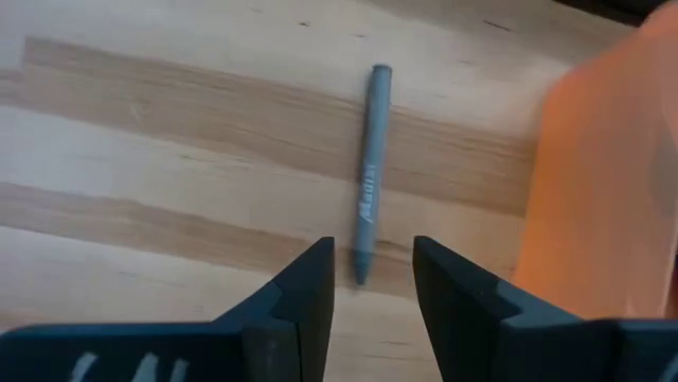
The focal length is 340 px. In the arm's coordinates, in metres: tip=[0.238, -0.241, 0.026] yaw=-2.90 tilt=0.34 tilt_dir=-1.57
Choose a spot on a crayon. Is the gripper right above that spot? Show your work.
Crayon: pixel (369, 169)
Where the gripper would land: (365, 234)
Gap right in the image ≈ 0.001 m
Gap up in the image ≈ 0.026 m
Image right, in the arm's axes = (cos(yaw), sin(yaw)) = (cos(-2.90), sin(-2.90)) = (-0.971, -0.239)
Image up, in the arm's axes = (-sin(yaw), cos(yaw)) = (0.239, -0.971)
Move = gap right * image right + gap up * image up = 0.001 * (-0.971, -0.239) + 0.026 * (0.239, -0.971) = (0.005, -0.025) m
Goal = tip + move = (0.238, -0.241) + (0.005, -0.025) = (0.243, -0.266) m
Distance to move = sqrt(0.005^2 + (-0.025)^2) = 0.025 m
Lined up (within 0.02 m)? 0.025 >= 0.02, so no
